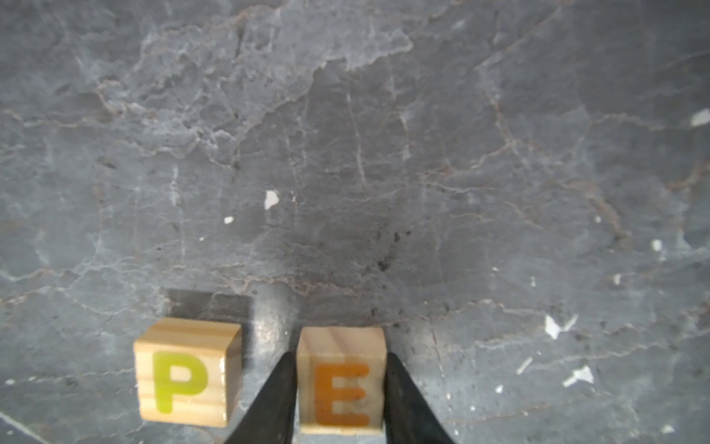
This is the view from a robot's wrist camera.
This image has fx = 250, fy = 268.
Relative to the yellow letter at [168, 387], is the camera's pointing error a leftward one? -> no
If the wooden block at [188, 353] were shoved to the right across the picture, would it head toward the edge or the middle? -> the middle
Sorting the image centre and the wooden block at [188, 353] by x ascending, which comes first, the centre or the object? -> the object
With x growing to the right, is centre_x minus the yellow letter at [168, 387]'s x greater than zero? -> yes
